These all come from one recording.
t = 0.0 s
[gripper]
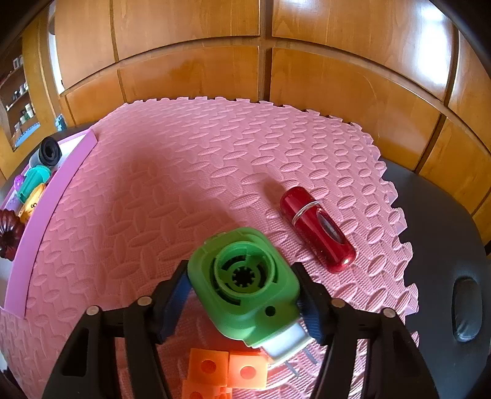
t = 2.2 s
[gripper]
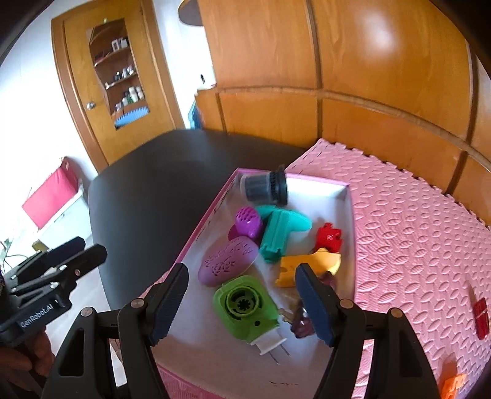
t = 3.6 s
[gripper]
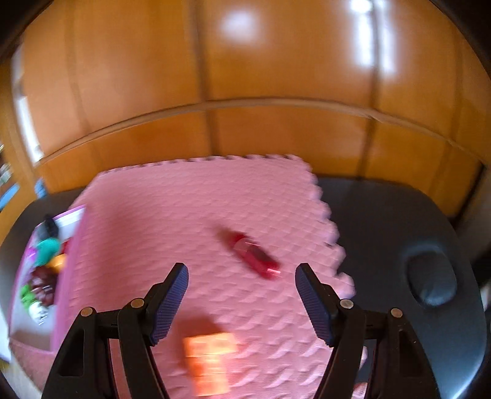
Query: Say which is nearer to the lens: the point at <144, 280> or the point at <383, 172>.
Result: point at <144, 280>
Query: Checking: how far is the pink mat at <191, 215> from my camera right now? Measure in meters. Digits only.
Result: 0.293
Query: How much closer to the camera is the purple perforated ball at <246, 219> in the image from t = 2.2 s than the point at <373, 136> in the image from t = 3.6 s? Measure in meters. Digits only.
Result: 0.140
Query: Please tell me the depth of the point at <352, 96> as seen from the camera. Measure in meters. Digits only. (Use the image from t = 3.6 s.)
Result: 0.304
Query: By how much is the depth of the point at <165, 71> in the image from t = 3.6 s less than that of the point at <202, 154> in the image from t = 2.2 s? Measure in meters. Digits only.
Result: 0.239
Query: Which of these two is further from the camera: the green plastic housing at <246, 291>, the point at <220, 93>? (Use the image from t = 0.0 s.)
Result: point at <220, 93>
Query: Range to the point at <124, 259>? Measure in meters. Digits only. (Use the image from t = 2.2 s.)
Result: 0.284
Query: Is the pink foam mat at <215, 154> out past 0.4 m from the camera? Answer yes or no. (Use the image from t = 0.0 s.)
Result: No.
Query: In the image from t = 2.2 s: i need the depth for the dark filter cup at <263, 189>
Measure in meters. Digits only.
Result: 0.253
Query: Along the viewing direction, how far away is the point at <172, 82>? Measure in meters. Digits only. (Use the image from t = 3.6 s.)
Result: 0.312
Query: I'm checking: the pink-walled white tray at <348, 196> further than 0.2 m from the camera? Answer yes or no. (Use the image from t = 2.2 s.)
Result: Yes.
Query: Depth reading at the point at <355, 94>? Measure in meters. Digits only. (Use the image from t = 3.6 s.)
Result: 0.299
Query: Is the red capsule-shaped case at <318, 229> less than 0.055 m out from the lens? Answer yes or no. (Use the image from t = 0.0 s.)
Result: No.
